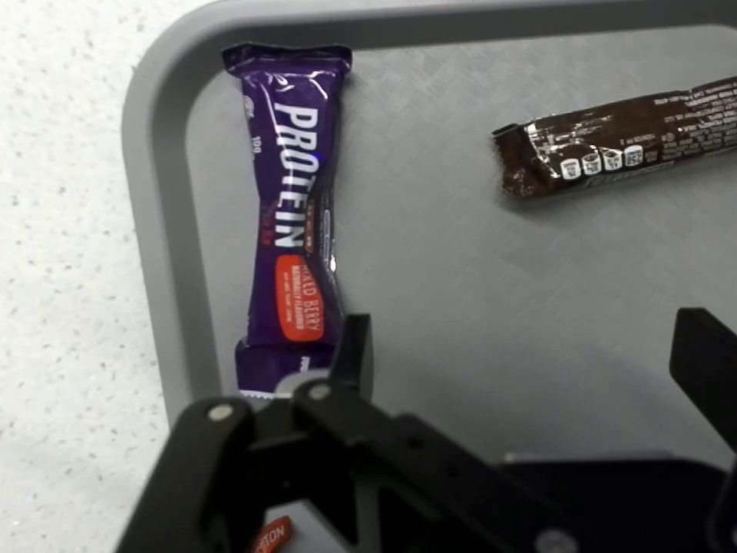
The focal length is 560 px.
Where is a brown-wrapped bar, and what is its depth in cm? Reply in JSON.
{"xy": [665, 131], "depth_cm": 22.2}
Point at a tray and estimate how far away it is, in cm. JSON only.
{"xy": [459, 268], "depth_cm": 25.6}
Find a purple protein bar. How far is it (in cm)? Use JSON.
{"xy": [292, 193], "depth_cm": 21.5}
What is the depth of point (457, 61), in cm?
24.1
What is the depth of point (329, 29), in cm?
22.6
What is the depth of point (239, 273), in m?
0.250
